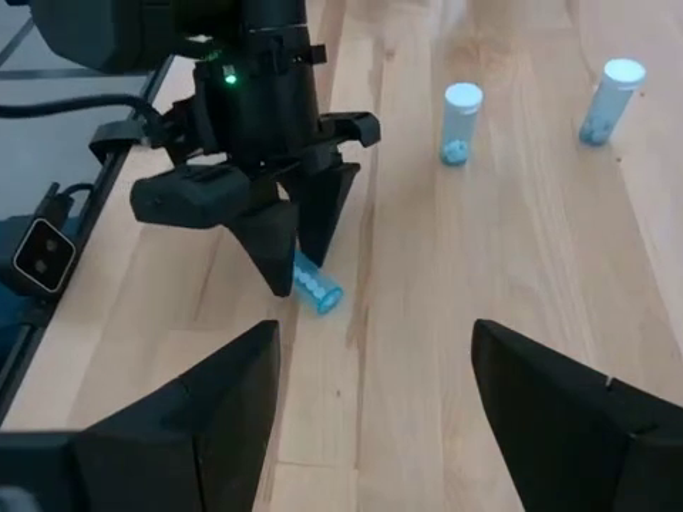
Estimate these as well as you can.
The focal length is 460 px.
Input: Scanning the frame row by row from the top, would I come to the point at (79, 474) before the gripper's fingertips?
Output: no
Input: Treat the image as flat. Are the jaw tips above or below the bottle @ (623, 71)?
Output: below
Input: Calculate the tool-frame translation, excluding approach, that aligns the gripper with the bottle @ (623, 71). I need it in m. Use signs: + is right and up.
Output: [0.196, 0.066]
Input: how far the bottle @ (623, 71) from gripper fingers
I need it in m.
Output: 0.328
